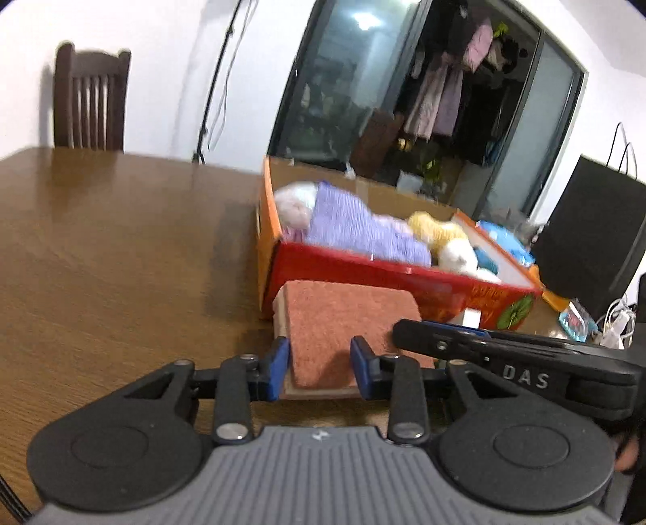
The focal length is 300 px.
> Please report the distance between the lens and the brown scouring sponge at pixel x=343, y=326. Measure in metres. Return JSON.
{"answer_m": 0.166}
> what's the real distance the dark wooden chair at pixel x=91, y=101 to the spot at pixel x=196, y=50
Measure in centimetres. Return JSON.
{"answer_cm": 105.2}
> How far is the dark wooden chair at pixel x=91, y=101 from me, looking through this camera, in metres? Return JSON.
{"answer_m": 0.527}
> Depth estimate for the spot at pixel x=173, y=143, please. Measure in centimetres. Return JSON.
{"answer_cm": 152.2}
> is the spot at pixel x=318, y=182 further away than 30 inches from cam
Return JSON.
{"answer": false}
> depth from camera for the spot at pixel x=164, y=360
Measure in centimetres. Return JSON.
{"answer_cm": 16.5}
